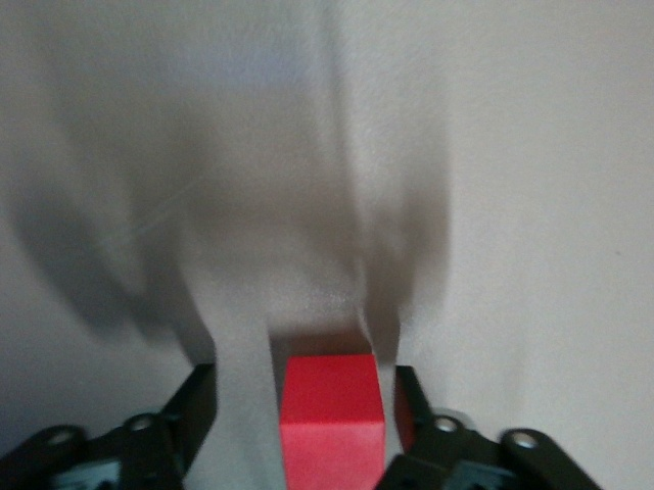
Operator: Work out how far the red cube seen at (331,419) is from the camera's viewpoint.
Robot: 127 mm.
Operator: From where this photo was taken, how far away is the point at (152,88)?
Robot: 129 mm.
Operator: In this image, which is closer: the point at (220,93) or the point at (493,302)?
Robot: The point at (220,93).
